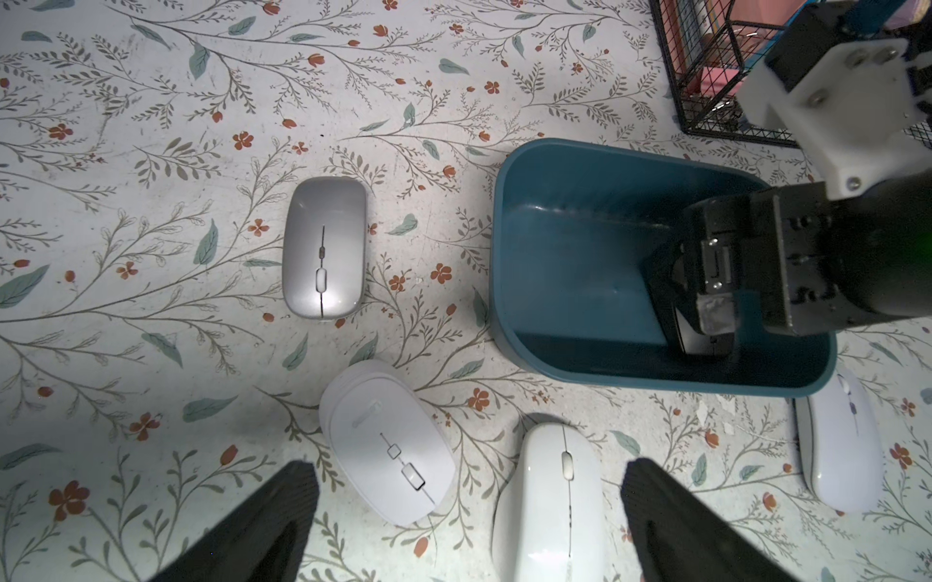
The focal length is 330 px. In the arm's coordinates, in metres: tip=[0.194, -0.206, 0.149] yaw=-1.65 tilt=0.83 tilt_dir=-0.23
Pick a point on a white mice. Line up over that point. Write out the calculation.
White mice: pixel (386, 443)
Where the gripper would land: (433, 444)
Gap right in the picture ~ -0.029 m
Gap up in the picture ~ 0.002 m
Picture right, in the arm's axes = (cos(yaw), sin(yaw)) = (cos(-1.65), sin(-1.65)) = (-0.079, -0.997)
Picture up, in the arm's axes = (-sin(yaw), cos(yaw)) = (0.997, -0.079)
Move = gap right * picture right + gap up * picture up = -0.029 * (-0.079, -0.997) + 0.002 * (0.997, -0.079) = (0.004, 0.029) m
Target = tip + move = (0.194, -0.206) + (0.004, 0.029) = (0.198, -0.177) m
Length of the move = sqrt(0.004**2 + 0.029**2) = 0.029 m
Lined up before the move (within 0.02 m)? 0.029 >= 0.02, so no
